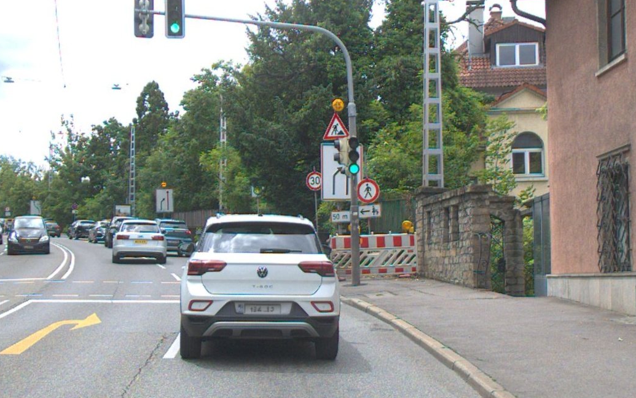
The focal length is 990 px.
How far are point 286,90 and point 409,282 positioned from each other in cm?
1575

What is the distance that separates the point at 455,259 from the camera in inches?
840

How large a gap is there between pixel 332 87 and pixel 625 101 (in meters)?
19.7

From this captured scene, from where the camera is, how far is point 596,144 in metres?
15.8

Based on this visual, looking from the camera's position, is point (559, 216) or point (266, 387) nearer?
point (266, 387)

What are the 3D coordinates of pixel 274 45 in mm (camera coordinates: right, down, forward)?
(-1629, -5530, 37602)

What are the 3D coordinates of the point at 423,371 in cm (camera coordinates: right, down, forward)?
(113, 175, 1061)

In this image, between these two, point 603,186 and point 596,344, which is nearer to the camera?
point 596,344

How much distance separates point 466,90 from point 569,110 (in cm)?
2012

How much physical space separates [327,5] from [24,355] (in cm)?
2597

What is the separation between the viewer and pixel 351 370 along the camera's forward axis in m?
10.6

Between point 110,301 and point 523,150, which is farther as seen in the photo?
point 523,150

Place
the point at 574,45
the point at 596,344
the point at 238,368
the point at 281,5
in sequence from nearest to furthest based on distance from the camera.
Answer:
the point at 238,368
the point at 596,344
the point at 574,45
the point at 281,5

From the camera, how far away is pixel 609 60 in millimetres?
15581

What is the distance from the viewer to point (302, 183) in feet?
115

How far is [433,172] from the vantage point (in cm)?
3024

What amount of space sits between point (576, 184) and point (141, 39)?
10.8 metres

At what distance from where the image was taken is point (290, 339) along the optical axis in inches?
393

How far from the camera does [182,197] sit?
226 feet

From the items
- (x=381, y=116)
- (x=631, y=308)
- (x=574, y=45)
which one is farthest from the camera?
(x=381, y=116)

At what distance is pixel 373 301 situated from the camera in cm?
1822

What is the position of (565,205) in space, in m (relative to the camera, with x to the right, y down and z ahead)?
(4.33, 0.12, 17.51)

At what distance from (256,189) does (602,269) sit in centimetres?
2923
